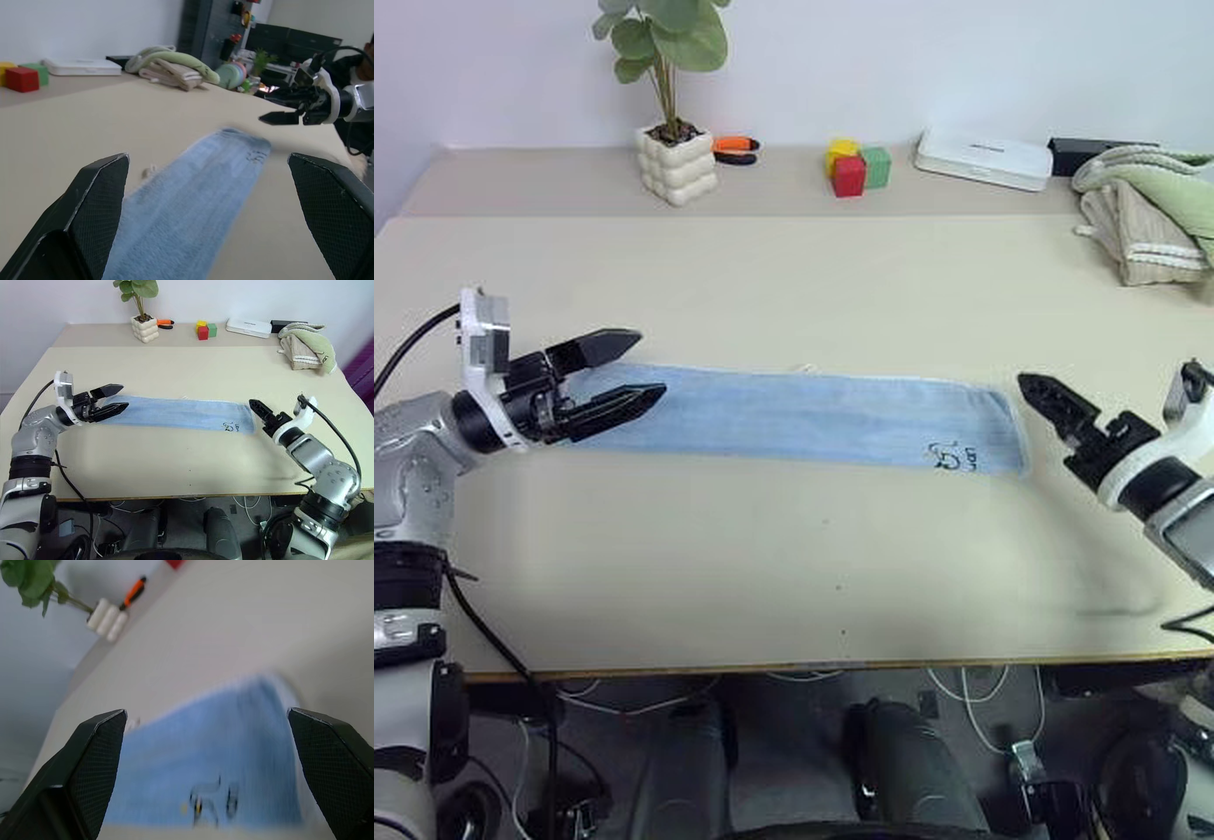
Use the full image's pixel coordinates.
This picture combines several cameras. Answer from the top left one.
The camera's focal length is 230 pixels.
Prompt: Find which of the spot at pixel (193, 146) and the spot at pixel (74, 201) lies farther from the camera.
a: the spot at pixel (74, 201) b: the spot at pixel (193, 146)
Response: b: the spot at pixel (193, 146)

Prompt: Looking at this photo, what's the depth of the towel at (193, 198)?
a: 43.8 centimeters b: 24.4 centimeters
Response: b: 24.4 centimeters

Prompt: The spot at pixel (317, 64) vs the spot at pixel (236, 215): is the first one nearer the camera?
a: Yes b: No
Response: b: No

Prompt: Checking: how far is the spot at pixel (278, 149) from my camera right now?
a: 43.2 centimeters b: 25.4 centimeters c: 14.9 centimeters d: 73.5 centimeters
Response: a: 43.2 centimeters

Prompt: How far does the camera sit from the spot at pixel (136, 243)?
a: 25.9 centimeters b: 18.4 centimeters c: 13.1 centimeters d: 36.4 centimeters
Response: b: 18.4 centimeters

